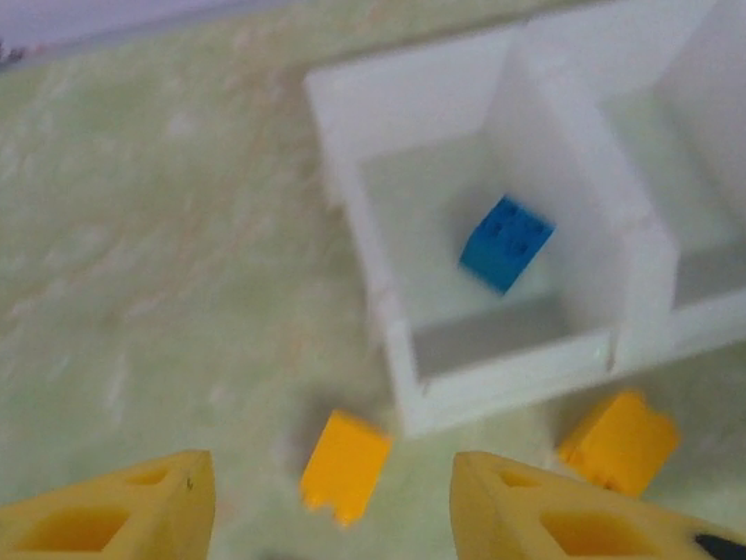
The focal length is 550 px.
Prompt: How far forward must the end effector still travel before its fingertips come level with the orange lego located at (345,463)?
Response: 10.7 cm

